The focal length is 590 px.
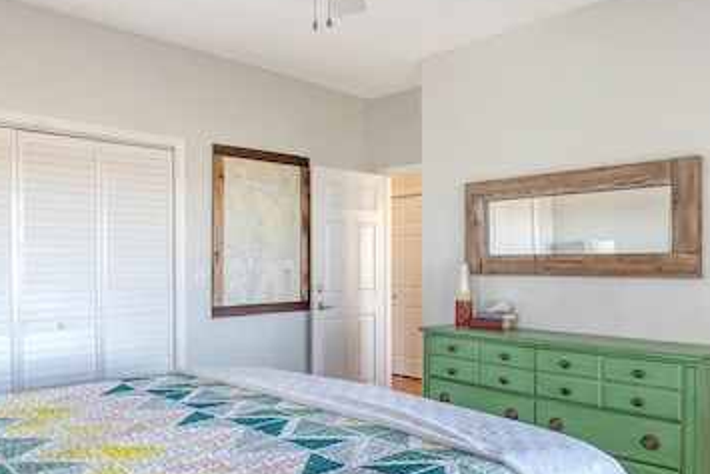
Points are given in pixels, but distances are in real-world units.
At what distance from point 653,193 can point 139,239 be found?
2958 millimetres

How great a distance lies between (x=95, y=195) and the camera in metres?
3.65

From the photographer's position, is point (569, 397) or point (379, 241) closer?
point (569, 397)

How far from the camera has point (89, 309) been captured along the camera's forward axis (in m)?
3.59

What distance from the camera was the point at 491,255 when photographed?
3.56m

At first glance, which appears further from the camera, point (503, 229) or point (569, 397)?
point (503, 229)

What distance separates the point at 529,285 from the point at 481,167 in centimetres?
81

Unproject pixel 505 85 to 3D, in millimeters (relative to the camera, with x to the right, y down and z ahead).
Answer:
(914, -910, 3546)

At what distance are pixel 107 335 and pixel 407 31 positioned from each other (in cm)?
251

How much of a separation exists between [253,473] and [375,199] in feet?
12.1

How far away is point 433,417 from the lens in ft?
5.64

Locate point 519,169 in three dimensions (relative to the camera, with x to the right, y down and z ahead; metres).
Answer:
(0.98, -0.40, 3.45)

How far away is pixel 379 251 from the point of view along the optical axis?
4935 mm

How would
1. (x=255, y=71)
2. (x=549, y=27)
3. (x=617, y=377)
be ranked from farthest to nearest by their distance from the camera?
(x=255, y=71) > (x=549, y=27) > (x=617, y=377)

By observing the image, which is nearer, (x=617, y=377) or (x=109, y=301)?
(x=617, y=377)

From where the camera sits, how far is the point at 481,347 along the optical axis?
10.2 feet

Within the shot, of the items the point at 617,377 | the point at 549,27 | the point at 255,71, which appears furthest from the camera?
the point at 255,71

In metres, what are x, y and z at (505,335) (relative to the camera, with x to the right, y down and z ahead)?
(0.80, 0.52, 3.06)

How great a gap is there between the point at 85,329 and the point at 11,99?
50.8 inches

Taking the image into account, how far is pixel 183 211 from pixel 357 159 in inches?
60.9

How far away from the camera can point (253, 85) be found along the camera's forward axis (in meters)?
4.32

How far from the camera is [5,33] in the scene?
3400 millimetres

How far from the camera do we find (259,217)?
430 centimetres
